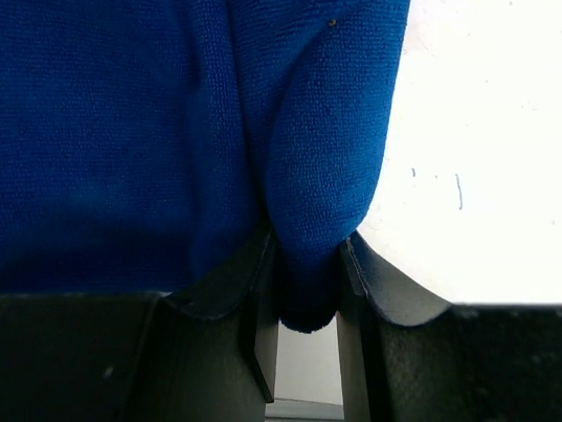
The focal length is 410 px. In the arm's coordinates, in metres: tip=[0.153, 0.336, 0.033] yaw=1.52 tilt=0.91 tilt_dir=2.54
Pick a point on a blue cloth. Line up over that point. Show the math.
Blue cloth: at (181, 79)
Spot straight below the gripper: (282, 217)
Error right in the image ≈ -0.041 m
Error up in the image ≈ 0.051 m
Image right, in the arm's axes = (cos(yaw), sin(yaw)) = (cos(1.52), sin(1.52)) = (0.051, 0.999)
Image up, in the arm's axes = (-sin(yaw), cos(yaw)) = (-0.999, 0.051)
Move = error right * image right + error up * image up = -0.041 * (0.051, 0.999) + 0.051 * (-0.999, 0.051) = (-0.053, -0.038) m
Target = tip + move = (0.153, 0.336) + (-0.053, -0.038) = (0.100, 0.298) m
Length of the move = sqrt((-0.053)^2 + (-0.038)^2) = 0.065 m
Already lined up (within 0.02 m)? 0.065 >= 0.02, so no
